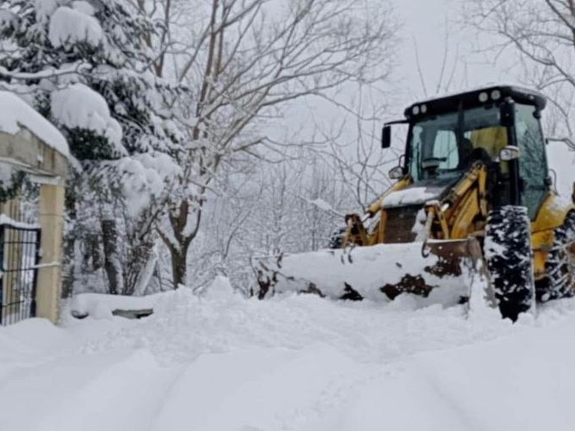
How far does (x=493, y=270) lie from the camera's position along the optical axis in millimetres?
5443

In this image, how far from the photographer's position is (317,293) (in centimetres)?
626

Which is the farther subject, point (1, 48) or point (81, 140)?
point (81, 140)

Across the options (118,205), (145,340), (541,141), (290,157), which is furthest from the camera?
(290,157)

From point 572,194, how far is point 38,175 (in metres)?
6.60

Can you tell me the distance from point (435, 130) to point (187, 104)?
6.67 m

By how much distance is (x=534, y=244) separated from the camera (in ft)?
21.2

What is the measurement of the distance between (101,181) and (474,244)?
16.8ft

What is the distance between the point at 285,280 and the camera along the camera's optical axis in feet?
21.4

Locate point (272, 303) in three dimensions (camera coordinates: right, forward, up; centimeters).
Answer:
(-13, 540, -77)

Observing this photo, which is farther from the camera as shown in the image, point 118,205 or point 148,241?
point 148,241

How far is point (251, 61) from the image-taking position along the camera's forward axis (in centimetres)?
1452

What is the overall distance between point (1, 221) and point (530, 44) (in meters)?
14.7

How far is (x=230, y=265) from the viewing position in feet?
70.8

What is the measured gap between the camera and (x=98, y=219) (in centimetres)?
1091

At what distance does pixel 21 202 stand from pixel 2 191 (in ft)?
7.69

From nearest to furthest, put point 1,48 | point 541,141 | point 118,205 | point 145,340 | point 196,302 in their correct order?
1. point 145,340
2. point 196,302
3. point 1,48
4. point 541,141
5. point 118,205

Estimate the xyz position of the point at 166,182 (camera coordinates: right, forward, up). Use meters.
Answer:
(-1.80, 9.19, 0.49)

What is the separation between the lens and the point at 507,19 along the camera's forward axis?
16.4 meters

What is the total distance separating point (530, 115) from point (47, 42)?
6.30 meters

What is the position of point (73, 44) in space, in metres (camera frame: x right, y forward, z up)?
(-2.77, 8.04, 2.21)

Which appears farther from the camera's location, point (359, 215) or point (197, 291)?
point (197, 291)

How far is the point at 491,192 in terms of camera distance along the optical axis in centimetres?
664
